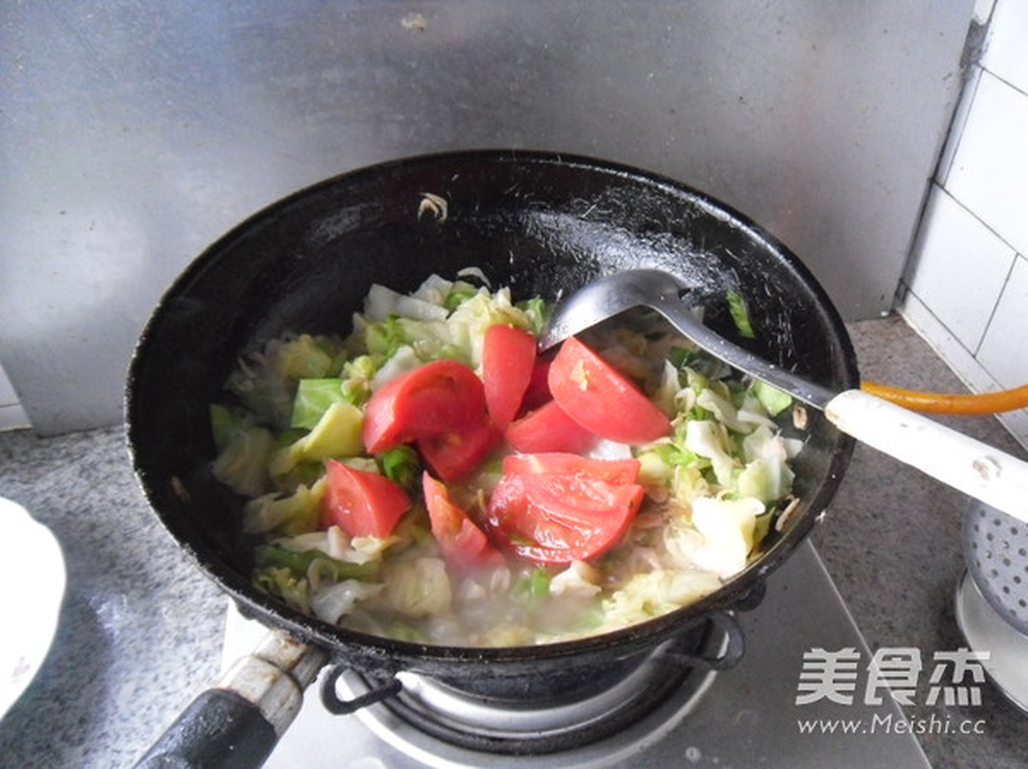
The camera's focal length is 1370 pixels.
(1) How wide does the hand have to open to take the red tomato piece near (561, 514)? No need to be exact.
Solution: 41 millimeters
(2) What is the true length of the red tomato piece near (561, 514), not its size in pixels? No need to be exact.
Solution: 70 millimeters
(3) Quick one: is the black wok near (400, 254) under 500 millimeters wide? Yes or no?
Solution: yes
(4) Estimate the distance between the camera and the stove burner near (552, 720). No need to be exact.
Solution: 630 millimeters
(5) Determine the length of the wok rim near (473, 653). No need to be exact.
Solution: 277 millimeters
